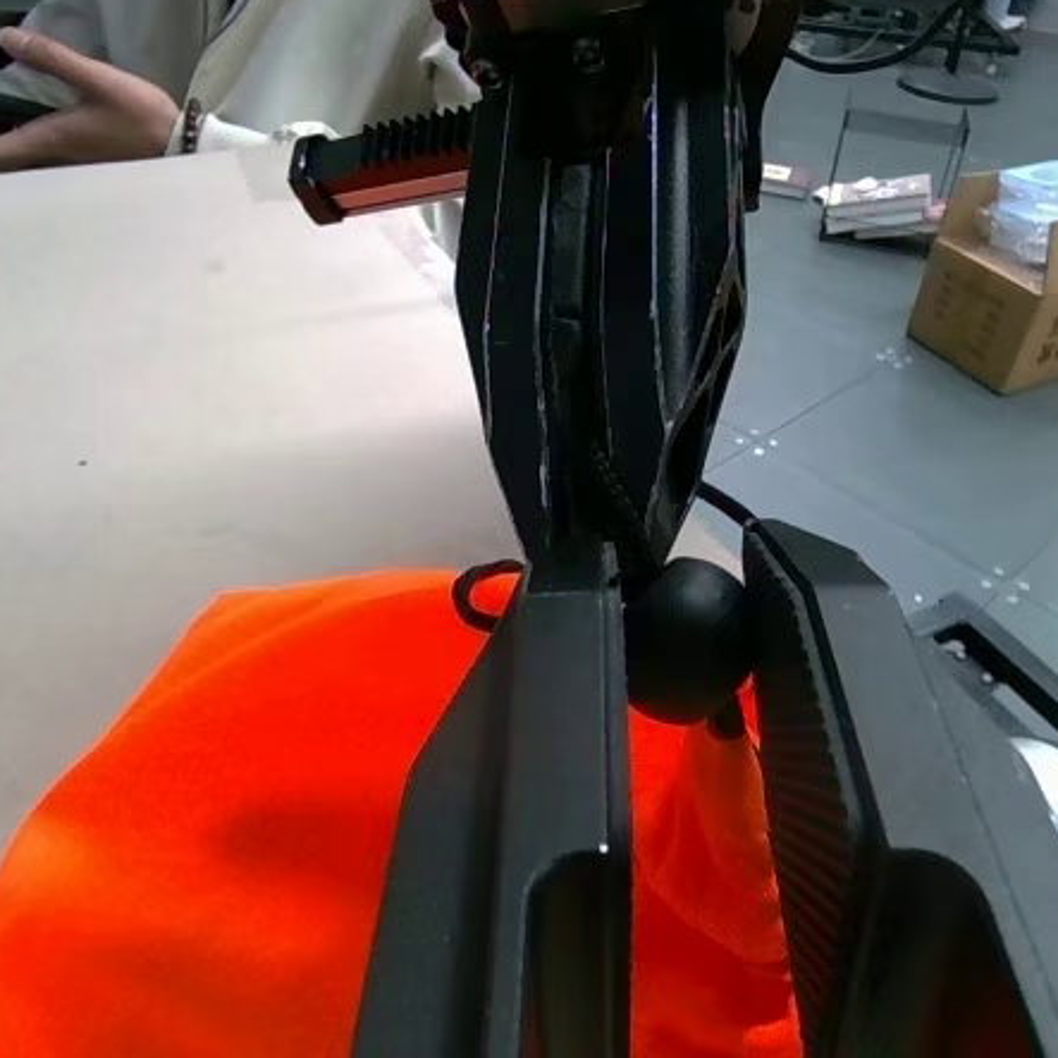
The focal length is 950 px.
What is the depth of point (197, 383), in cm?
35.8
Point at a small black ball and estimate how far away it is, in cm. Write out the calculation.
Position in the image: (684, 626)
Edges: (690, 560), (690, 722)
Size in the image = 722 - 560 = 162 px
True size ≈ 1.7 cm
Depth = focal length × true size / size in the image = 950 × 1.7 / 162 = 10.0 cm
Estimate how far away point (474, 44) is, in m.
0.128
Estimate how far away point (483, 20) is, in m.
0.125
